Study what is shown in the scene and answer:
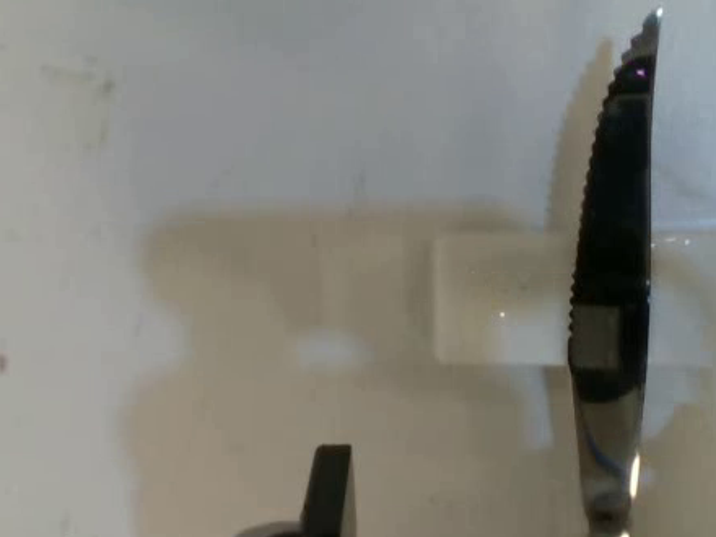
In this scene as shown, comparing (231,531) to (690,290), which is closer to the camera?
(690,290)

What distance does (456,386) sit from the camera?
0.253 m

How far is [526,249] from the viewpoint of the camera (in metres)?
0.243

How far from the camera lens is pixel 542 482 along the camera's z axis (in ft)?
0.826

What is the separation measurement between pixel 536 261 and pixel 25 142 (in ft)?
0.451

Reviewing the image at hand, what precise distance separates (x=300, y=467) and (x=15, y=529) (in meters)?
0.082

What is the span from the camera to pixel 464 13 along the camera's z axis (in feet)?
0.811

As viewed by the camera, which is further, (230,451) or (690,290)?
(230,451)

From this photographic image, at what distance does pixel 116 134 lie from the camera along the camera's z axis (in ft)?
0.860

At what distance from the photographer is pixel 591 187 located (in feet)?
0.737

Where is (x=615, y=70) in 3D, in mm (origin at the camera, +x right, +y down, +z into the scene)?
(61, -46, 232)

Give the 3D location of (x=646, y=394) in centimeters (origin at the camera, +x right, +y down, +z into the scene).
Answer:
(7.3, 3.2, 24.7)

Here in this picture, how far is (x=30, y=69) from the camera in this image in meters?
0.264

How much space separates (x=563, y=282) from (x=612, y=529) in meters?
0.063

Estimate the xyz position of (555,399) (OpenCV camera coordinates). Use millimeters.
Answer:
(51, 34, 250)

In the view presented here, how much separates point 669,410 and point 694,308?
0.031 metres

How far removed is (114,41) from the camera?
10.26 inches

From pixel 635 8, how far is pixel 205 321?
0.134 m

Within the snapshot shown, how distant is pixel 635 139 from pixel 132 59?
12.9cm

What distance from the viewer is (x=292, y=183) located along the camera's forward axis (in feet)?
0.841
